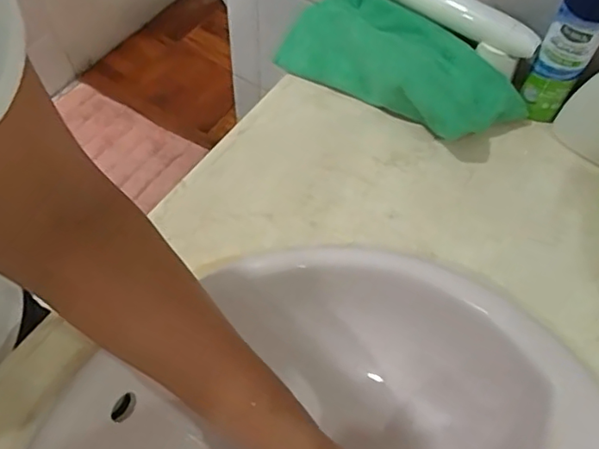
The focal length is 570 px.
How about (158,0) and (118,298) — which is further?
(158,0)

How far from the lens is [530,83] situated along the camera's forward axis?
1.936ft

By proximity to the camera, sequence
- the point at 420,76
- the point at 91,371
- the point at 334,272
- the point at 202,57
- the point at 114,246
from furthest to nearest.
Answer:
the point at 202,57 > the point at 420,76 > the point at 334,272 > the point at 91,371 > the point at 114,246

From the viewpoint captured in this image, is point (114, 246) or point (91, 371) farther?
point (91, 371)

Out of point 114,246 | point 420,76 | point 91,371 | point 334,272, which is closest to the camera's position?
point 114,246

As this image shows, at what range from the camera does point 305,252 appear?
49.8cm

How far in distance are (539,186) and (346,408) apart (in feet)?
0.954

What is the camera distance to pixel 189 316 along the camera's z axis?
360mm

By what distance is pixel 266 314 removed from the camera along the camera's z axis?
0.507m

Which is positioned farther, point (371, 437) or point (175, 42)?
point (175, 42)

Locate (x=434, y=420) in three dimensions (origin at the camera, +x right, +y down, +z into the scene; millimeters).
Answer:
(124, 179, 511)

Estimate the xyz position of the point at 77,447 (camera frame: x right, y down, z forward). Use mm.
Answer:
(-160, 162, 421)

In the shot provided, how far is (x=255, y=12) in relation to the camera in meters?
0.835

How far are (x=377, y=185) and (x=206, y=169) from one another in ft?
0.548

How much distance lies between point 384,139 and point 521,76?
0.601 ft

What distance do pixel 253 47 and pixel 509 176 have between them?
48.6cm

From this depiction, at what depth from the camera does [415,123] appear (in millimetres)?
599

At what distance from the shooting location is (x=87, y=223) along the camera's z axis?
0.317 meters

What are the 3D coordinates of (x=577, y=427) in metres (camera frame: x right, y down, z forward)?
(0.209, 0.152, 0.412)

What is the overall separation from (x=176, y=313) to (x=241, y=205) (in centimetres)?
19.7

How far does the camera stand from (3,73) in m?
0.235

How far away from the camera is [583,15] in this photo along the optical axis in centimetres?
50.5

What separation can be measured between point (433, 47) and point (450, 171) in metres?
0.142
